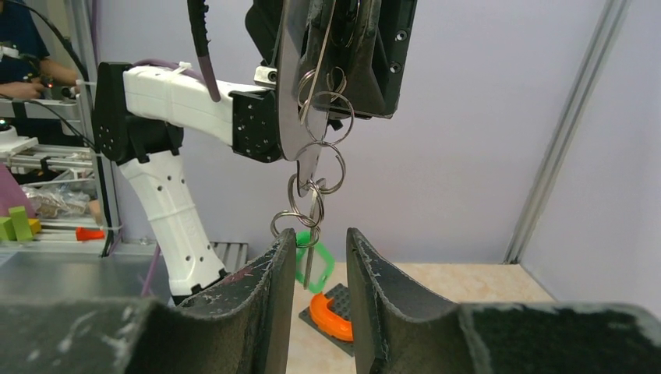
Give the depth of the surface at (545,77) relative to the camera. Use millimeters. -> Relative to the camera, the surface at (545,77) sits at a depth of 741 mm.
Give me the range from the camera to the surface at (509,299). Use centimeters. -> The surface at (509,299) is at a depth of 75.7 cm.
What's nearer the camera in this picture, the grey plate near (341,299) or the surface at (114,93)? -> Measured from the camera, the closer of the grey plate near (341,299) and the surface at (114,93) is the surface at (114,93).
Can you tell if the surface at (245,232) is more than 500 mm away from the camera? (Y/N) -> Y
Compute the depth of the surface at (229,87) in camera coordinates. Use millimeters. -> Looking through the camera, the surface at (229,87) is about 323 mm away.
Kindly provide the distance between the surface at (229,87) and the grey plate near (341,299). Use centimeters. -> Measured in 3D, the distance from the surface at (229,87) to the grey plate near (341,299) is 48.5 cm.
